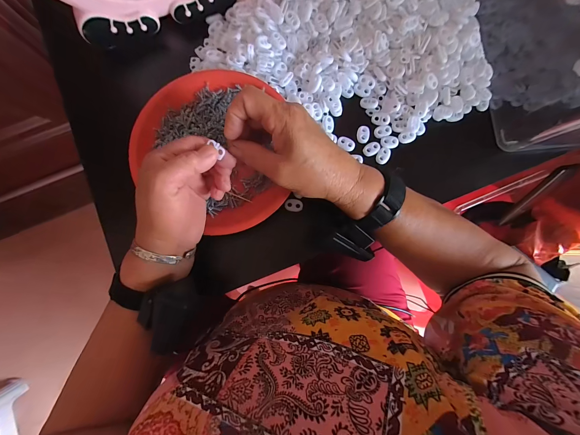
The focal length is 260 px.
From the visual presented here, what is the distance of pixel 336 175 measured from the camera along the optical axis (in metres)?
0.231

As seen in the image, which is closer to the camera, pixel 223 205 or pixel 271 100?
pixel 271 100

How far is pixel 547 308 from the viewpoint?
0.681 feet

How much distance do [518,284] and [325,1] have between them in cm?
37.1

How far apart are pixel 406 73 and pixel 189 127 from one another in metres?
0.277

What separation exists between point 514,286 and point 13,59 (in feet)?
3.564

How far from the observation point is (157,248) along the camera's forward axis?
22.4 centimetres

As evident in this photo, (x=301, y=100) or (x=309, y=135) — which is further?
(x=301, y=100)

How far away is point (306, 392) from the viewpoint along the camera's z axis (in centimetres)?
18.6

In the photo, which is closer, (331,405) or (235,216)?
(331,405)

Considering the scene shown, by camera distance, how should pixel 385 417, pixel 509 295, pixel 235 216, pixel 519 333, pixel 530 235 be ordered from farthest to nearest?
pixel 530 235, pixel 235 216, pixel 509 295, pixel 519 333, pixel 385 417

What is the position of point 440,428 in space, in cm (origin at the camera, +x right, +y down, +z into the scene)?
(8.6, 12.1, 14.8)

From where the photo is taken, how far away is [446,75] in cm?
31.9

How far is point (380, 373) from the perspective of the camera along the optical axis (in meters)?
0.188

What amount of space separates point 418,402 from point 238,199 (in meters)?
0.253

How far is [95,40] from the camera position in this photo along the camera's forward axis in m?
0.344

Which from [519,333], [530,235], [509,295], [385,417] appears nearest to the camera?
[385,417]

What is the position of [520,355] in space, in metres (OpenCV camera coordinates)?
(0.160, 0.096, 0.181)

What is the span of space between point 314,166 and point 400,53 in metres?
0.221

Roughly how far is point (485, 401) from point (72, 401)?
0.343m

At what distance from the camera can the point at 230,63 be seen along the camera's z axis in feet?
1.059

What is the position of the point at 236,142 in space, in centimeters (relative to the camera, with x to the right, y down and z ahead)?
(-5.1, -7.1, 24.7)

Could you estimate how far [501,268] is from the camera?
25.8 cm
